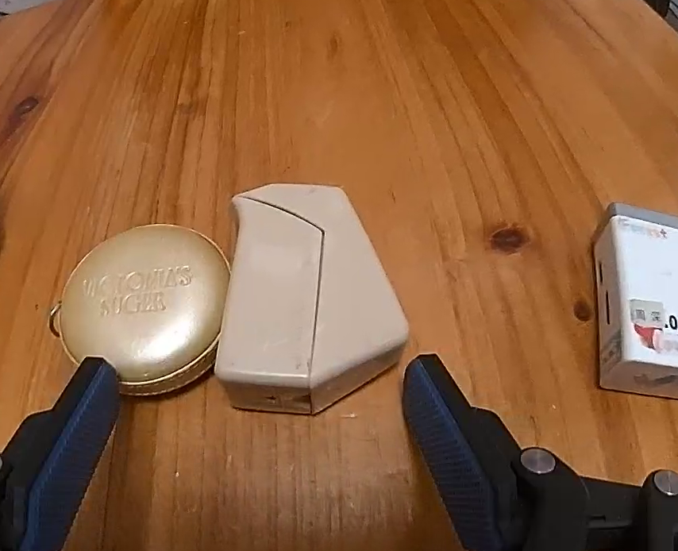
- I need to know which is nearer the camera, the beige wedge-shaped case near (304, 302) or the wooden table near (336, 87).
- The beige wedge-shaped case.
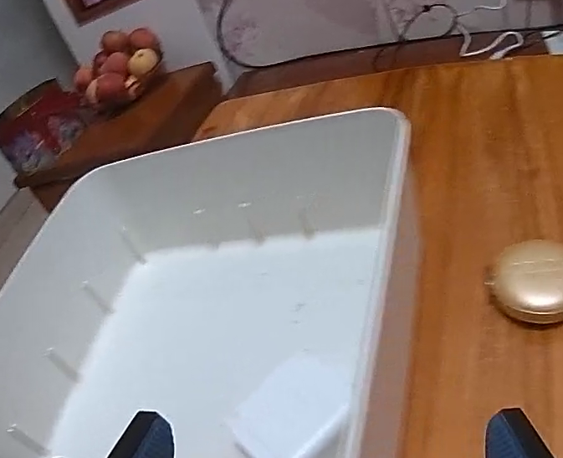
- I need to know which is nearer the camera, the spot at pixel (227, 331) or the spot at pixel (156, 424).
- The spot at pixel (156, 424).
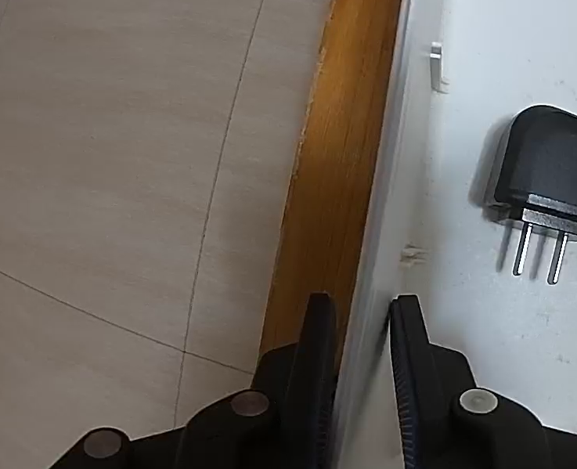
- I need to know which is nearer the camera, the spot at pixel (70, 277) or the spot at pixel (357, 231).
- The spot at pixel (357, 231).
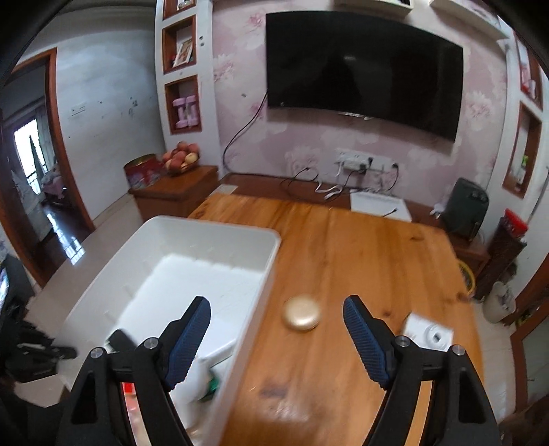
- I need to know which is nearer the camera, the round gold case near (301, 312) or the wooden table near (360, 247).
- The round gold case.
